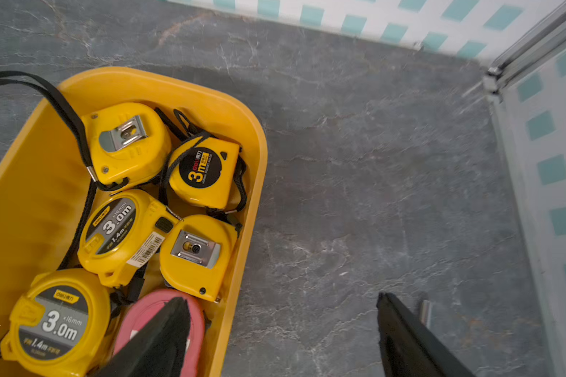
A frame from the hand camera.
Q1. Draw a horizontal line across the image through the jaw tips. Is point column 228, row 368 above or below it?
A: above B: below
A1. B: below

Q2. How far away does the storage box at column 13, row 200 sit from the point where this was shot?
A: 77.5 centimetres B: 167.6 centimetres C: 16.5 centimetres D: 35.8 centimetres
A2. C: 16.5 centimetres

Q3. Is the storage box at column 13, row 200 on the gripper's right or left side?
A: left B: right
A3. A: left

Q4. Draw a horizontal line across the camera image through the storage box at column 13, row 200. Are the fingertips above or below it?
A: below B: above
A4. A: below

